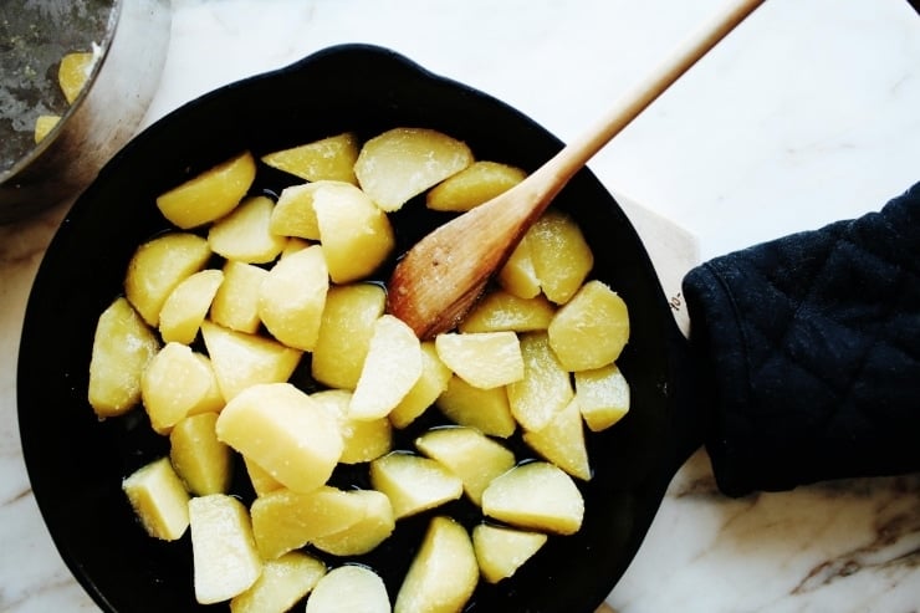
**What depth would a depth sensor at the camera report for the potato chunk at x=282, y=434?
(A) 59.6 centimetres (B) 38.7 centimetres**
A

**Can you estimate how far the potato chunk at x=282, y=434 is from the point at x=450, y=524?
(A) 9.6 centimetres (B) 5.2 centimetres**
A

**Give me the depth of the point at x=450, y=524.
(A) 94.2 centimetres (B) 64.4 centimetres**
B

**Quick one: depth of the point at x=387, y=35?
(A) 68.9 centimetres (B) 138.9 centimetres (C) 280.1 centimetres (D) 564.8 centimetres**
A

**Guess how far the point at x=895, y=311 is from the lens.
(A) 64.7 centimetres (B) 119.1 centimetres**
A

